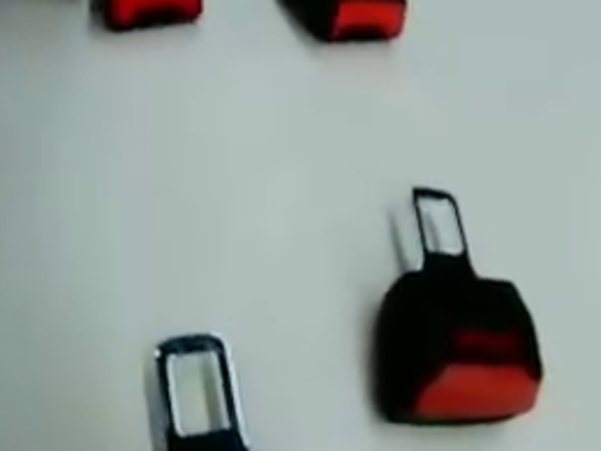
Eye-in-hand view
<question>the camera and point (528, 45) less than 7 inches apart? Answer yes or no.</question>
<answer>no</answer>
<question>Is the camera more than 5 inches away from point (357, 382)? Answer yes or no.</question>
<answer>yes</answer>
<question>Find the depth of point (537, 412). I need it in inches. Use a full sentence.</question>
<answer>The z-distance from the camera to point (537, 412) is 6.2 inches.</answer>
